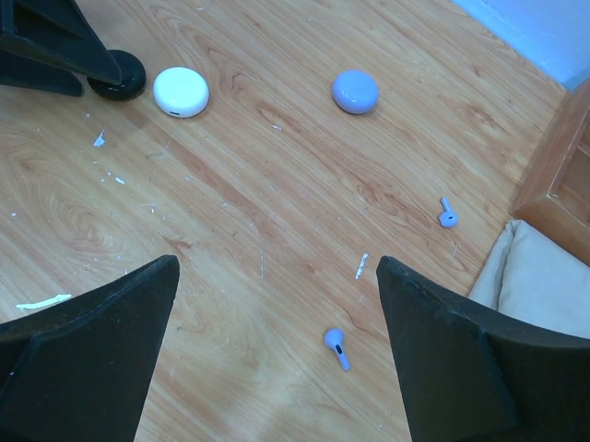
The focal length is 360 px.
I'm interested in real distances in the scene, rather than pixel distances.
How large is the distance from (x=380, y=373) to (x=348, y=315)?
0.052 metres

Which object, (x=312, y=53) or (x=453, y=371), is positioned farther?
(x=312, y=53)

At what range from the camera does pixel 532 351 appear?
0.183ft

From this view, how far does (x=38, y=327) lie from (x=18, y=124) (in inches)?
11.69

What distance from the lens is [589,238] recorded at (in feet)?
1.131

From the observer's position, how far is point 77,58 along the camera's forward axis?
0.246 m

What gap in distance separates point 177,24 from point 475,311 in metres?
0.399

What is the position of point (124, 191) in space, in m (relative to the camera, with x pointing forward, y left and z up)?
(0.296, 0.139, 0.022)

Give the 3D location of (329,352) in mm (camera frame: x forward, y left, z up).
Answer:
(289, -30, -108)

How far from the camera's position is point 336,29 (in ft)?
1.394

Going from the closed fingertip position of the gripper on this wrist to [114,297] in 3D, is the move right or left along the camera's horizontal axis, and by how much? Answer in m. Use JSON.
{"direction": "left", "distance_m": 0.043}

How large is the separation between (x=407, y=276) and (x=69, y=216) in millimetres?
267

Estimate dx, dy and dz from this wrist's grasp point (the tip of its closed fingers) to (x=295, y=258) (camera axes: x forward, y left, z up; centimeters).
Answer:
(16.1, -0.9, -1.5)

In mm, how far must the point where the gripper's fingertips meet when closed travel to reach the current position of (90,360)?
77

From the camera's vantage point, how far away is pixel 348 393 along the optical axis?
0.920 ft

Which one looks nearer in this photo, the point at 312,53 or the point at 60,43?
the point at 60,43

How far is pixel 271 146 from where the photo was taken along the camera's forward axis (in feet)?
1.131

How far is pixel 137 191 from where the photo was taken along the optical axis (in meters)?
0.299

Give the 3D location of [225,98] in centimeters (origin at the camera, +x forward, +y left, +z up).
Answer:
(35.2, 6.6, 11.8)

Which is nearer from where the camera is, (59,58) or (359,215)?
(59,58)

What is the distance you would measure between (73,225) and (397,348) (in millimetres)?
260

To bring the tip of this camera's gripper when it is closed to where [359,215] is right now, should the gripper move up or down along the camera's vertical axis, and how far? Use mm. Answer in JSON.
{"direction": "up", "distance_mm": 22}

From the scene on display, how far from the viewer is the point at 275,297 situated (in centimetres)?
29.4

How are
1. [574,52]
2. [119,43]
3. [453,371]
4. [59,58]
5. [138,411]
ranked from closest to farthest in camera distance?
[453,371]
[138,411]
[59,58]
[119,43]
[574,52]

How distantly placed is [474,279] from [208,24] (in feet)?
1.243

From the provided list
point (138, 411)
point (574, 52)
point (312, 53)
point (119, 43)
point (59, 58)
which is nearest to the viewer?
point (138, 411)

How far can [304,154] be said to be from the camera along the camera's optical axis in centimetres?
35.1
